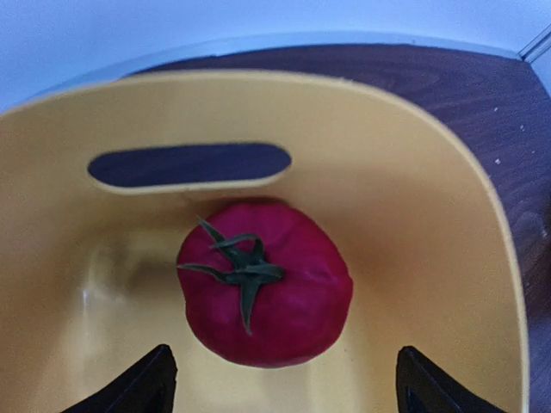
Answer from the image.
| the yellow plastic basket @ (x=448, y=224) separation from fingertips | 8 centimetres |
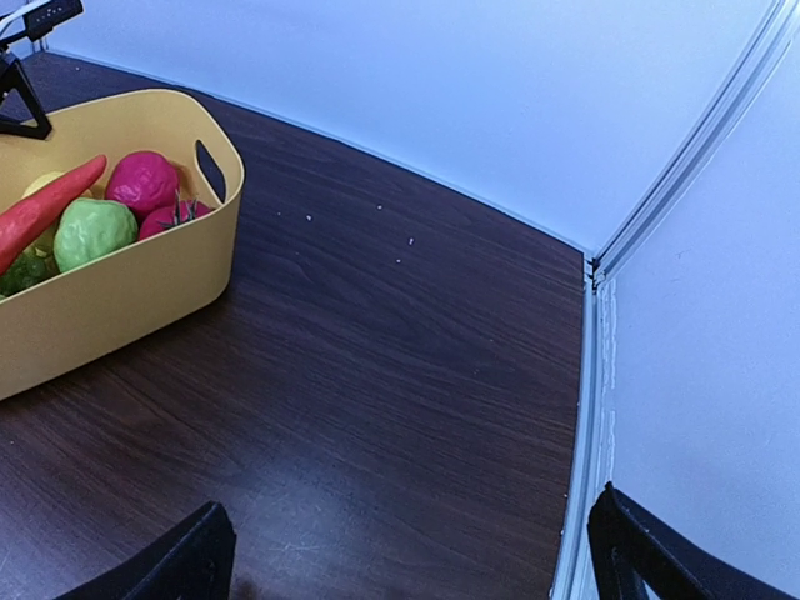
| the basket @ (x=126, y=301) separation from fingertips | 25 centimetres |
